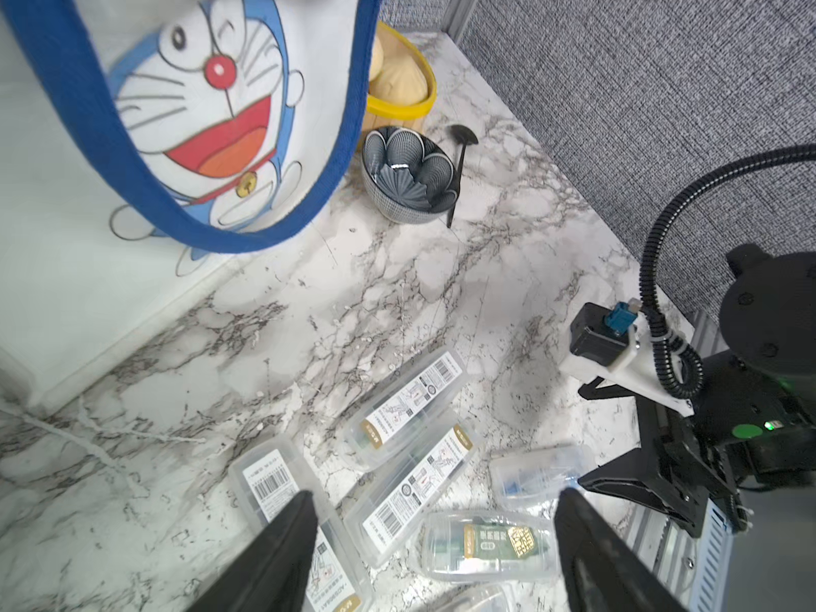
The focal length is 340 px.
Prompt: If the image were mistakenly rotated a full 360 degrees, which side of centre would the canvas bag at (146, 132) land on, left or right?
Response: Left

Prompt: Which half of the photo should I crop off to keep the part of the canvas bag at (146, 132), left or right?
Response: Right

